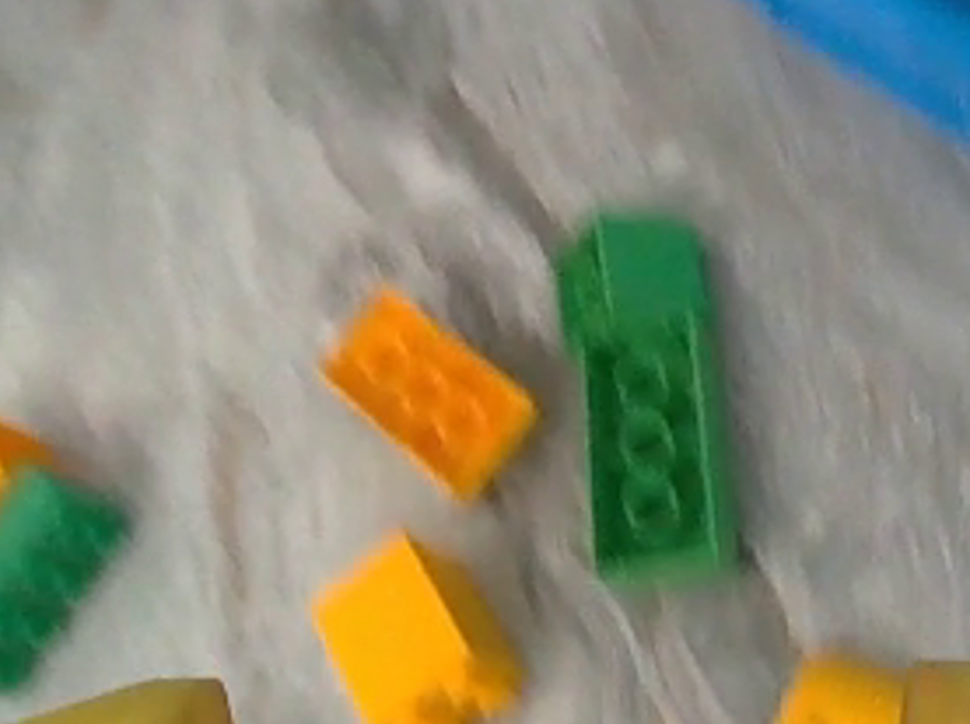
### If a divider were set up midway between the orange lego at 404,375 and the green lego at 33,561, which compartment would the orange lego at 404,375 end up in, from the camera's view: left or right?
Right

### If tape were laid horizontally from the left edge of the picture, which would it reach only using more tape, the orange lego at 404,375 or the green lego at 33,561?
The orange lego

